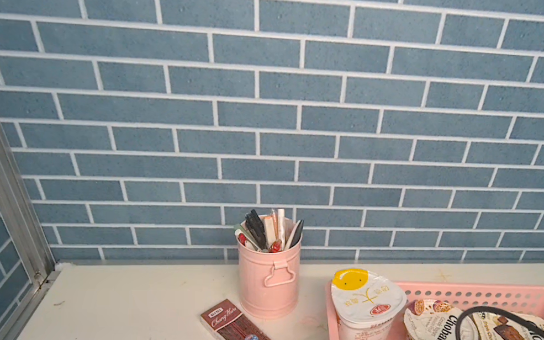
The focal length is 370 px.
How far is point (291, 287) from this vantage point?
52.5 cm

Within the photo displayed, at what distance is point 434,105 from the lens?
1.862 ft

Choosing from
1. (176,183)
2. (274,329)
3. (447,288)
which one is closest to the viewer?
(447,288)

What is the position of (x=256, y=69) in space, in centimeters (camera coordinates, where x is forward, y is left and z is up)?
(56.0, 1.9, 12.7)

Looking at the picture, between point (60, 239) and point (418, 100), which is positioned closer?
point (418, 100)

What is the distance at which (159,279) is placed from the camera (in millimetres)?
610

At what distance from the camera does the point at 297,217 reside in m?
0.65

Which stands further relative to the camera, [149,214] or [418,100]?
[149,214]

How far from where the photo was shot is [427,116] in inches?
22.62

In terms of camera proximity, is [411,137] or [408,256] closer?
[411,137]

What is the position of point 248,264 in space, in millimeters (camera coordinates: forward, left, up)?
(510, 32, -127)

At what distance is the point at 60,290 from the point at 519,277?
0.79 m

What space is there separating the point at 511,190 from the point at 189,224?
57.2 cm

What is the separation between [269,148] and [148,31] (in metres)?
0.21

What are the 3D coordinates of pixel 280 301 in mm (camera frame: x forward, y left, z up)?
(521, -12, -182)

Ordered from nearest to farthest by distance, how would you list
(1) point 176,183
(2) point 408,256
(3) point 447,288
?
(3) point 447,288 → (1) point 176,183 → (2) point 408,256

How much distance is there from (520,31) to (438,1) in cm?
13.0

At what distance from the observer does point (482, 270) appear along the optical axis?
632 mm

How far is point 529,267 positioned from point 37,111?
33.83 inches

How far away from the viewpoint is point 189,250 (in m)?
0.68

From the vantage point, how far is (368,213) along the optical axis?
64.2 cm

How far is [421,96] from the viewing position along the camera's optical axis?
1.850 ft

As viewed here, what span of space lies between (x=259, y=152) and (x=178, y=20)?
19.6cm
